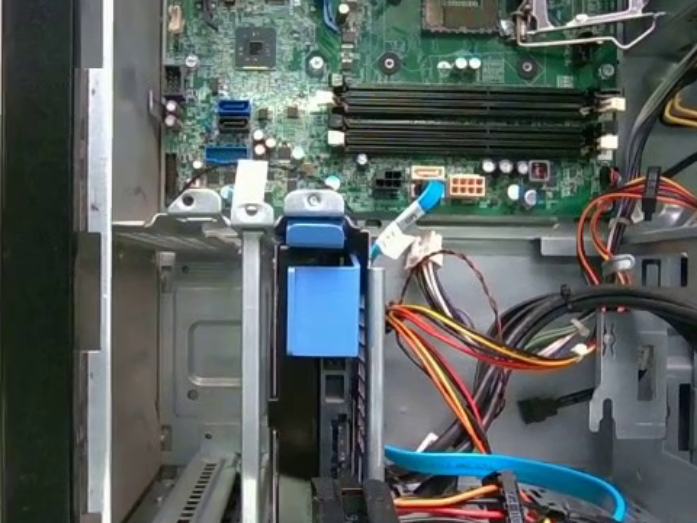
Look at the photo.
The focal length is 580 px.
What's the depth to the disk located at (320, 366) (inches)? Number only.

6.7

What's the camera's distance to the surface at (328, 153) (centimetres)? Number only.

31.0

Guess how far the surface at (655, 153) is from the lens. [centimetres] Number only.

33.7

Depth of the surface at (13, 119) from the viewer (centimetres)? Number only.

14.6

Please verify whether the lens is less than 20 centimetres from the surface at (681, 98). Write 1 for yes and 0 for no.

0

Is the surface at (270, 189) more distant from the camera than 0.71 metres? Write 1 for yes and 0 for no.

0

